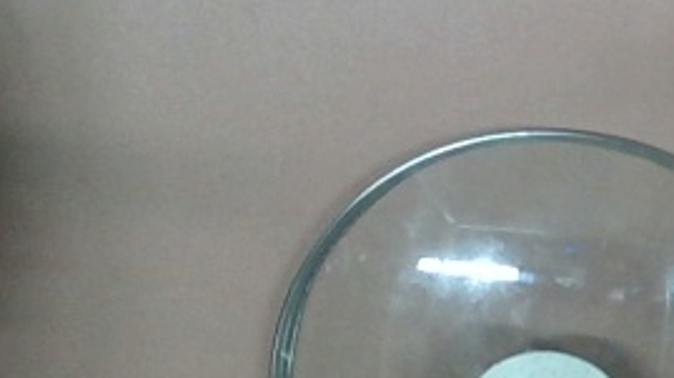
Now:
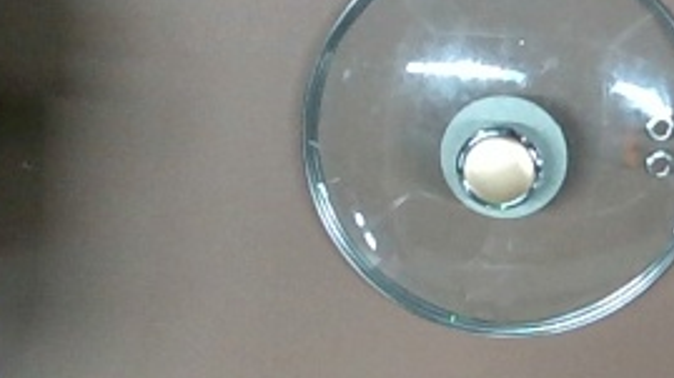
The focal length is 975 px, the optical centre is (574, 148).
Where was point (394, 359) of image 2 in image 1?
out of view
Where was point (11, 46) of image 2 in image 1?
out of view
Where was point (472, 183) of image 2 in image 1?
out of view
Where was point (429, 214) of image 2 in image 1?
out of view
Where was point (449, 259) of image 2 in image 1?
out of view
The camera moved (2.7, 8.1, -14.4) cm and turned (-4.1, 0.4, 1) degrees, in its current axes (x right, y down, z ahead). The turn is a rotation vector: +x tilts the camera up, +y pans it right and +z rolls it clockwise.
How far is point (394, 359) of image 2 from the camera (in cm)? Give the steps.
In image 1: out of view, so can't triangulate
Depth by eye ≈ 61.2 cm
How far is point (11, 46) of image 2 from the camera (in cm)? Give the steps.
In image 1: out of view, so can't triangulate
Depth by eye ≈ 56.6 cm
